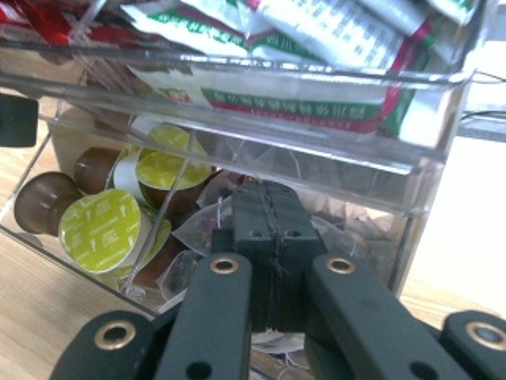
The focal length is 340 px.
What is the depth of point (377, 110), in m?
0.10
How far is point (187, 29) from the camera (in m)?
0.13
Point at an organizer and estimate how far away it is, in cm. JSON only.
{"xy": [396, 146], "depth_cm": 10.5}
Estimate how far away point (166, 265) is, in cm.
22.5
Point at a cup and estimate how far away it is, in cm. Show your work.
Location: (49, 193)
Endpoints: (27, 230), (63, 174)
Size in the image = √((63 − 27)² + (230 − 174)²) = 67 px
True size ≈ 4.9 cm
Depth = focal length × true size / size in the image = 340 × 4.9 / 67 = 24.9 cm
